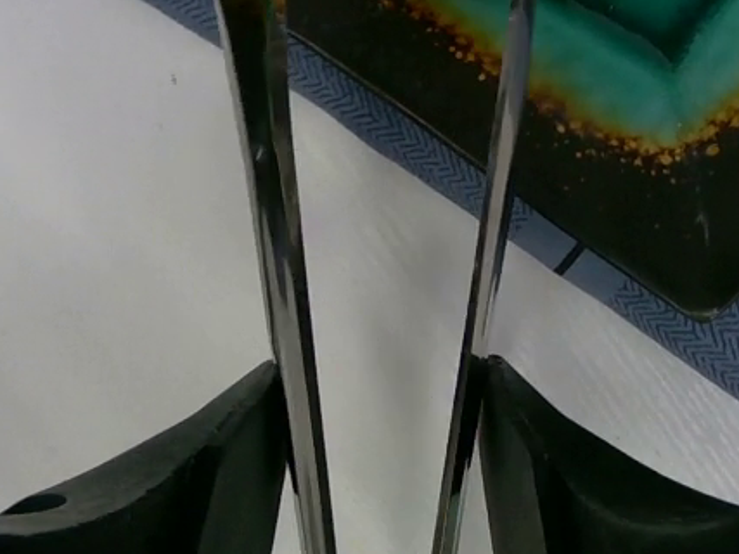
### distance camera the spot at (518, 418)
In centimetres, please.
10.3

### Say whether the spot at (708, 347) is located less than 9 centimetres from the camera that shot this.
No.

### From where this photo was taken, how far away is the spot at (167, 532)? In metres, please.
0.075

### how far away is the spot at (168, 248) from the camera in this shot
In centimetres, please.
22.3

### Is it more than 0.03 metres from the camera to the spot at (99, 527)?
Yes.

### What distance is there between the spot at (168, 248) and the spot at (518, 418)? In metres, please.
0.151

